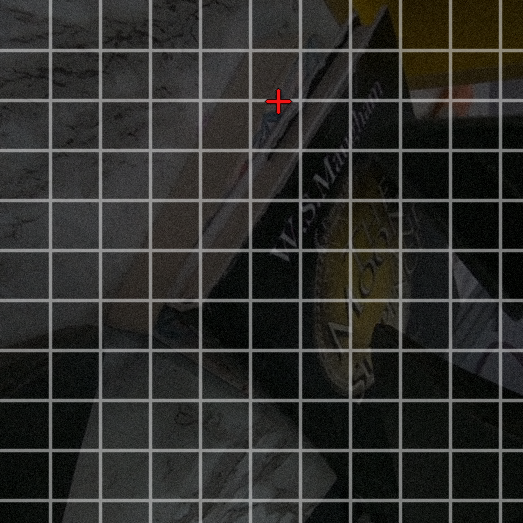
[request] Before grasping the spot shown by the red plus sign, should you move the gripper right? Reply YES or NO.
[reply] YES
